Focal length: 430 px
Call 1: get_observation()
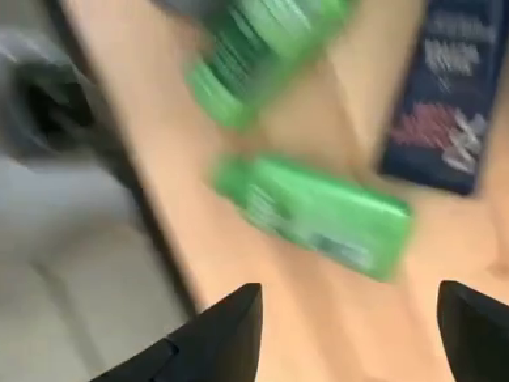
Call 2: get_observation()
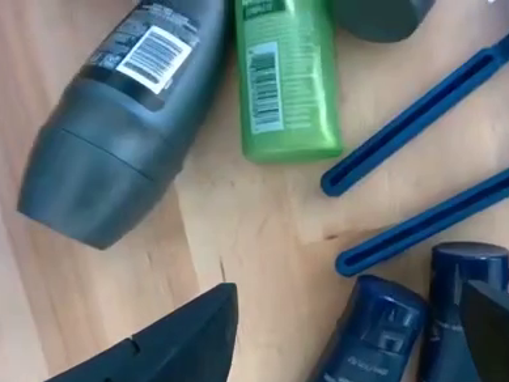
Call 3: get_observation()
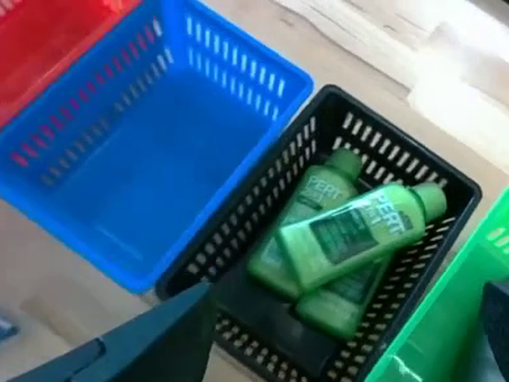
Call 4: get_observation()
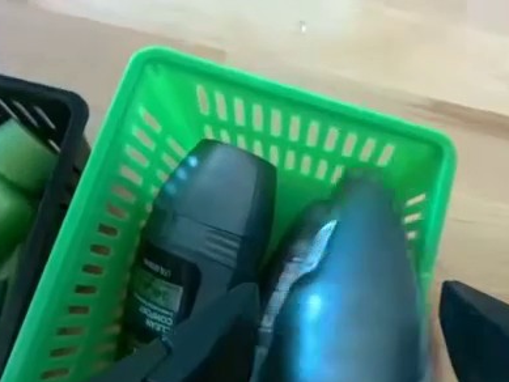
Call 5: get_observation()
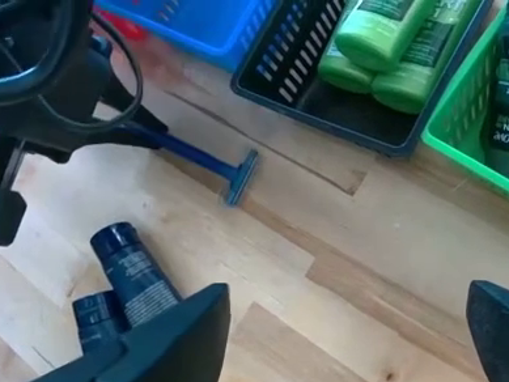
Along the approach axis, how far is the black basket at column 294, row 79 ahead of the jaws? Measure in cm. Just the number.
18.8
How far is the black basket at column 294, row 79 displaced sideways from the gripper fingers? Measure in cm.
left: 2.7
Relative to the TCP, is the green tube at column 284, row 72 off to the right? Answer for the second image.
no
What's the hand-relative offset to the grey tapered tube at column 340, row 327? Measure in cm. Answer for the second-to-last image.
left: 0.5, then down: 0.3, then back: 0.6
